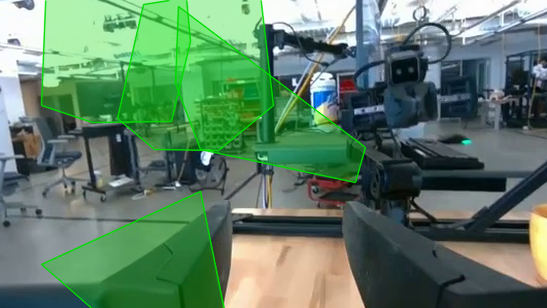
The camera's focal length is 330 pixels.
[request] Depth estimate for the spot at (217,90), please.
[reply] approx. 508 cm
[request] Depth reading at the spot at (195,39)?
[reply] approx. 505 cm
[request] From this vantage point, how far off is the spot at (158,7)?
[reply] approx. 445 cm
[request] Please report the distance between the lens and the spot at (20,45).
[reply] approx. 458 cm
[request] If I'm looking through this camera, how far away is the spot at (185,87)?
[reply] approx. 509 cm
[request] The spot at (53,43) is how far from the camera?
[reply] approx. 478 cm
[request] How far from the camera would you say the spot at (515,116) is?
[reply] approx. 472 cm
